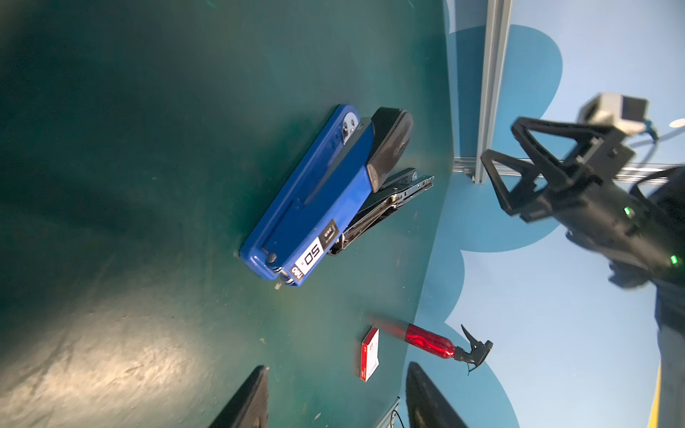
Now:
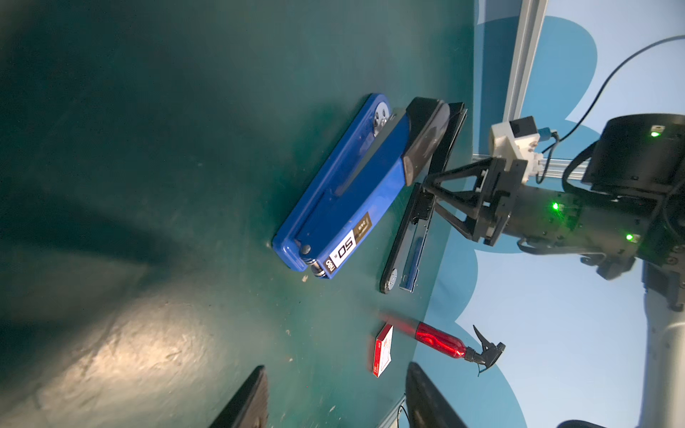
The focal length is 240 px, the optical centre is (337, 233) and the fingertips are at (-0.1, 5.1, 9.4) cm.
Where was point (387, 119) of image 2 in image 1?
[355, 129]
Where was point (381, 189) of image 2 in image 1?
[346, 197]
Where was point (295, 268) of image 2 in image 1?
[265, 276]
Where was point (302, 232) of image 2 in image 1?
[270, 241]
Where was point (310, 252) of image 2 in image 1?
[276, 260]
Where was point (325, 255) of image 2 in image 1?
[291, 263]
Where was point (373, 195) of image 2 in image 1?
[338, 203]
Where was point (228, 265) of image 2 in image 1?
[192, 276]
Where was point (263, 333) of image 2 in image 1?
[235, 343]
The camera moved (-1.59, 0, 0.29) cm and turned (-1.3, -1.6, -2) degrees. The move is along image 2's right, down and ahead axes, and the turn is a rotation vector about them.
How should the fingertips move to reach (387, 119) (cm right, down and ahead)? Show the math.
Same point in image 1: (355, 129)
Lens distortion: small
Corrected for the turn = (355, 129) rotated by (1.3, 1.6, 2) degrees = (366, 123)
Parallax in x = 366 - 387 = -21 px
Pixels from centre = 366 - 337 = 29 px
Depth = (focal length · move right - pixels from centre · move ahead) / parallax = (240 · (-1.59) - 29 · 0.29) / (-21) = (-381.6 - 8.41) / (-21) = -390.01 / (-21) = 18.6 cm
Right of the camera ≈ 3.9 cm
Down from the camera ≈ -8.2 cm
Offset = (right, down, depth) - fingertips = (3.9, -8.2, 18.6) - (-0.1, 5.1, 9.4) = (4.0, -13.3, 9.2) cm
Is that point where the fingertips would close? no
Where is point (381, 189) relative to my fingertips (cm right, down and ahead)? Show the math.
Same point in image 1: (346, 197)
Lens distortion: small
Corrected for the turn = (346, 197) rotated by (1.3, 1.6, 2) degrees = (354, 192)
Parallax in x = 354 - 381 = -27 px
Pixels from centre = 354 - 337 = 17 px
Depth = (focal length · move right - pixels from centre · move ahead) / parallax = (240 · (-1.59) - 17 · 0.29) / (-27) = (-381.6 - 4.93) / (-27) = -386.53 / (-27) = 14.3 cm
Right of the camera ≈ 2.6 cm
Down from the camera ≈ -2.4 cm
Offset = (right, down, depth) - fingertips = (2.6, -2.4, 14.3) - (-0.1, 5.1, 9.4) = (2.7, -7.5, 4.9) cm
Is that point where the fingertips would close? no
